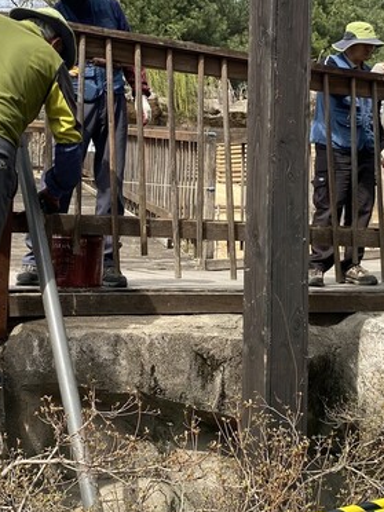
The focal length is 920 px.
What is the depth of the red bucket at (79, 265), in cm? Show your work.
Opposite edges: (76, 236), (76, 288)
Real size: about 25.7 cm
Size in pixels = 288 - 236 = 52 px
Distance = focal length * real size / size in pixels = 920 * 25.7 / 52 = 454.7 cm
